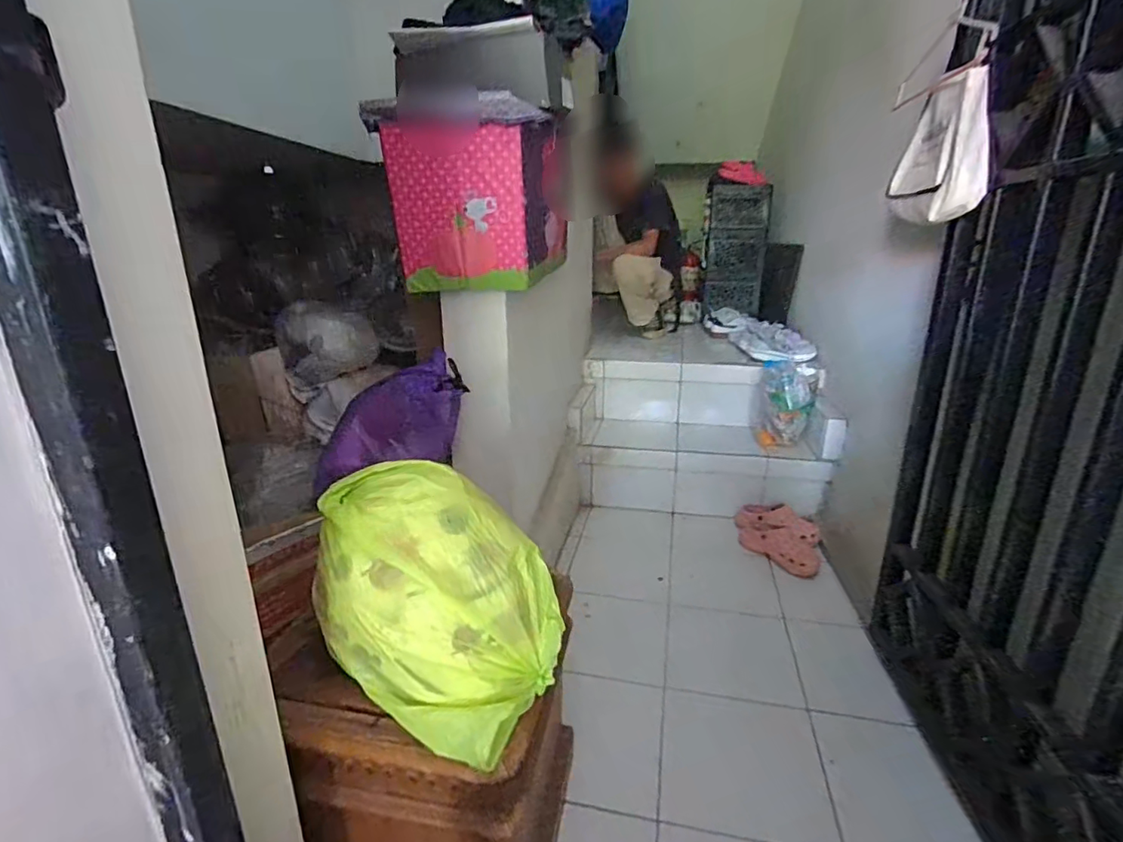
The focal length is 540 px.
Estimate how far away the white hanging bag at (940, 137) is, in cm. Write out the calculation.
Endpoints: (988, 65), (917, 225)
True span ≈ 26.8 cm
Apparent span = √((988 − 917)² + (225 − 65)²) = 175 px
Depth = focal length × true span ÷ apparent span = 540 × 26.8 ÷ 175 = 82.7 cm
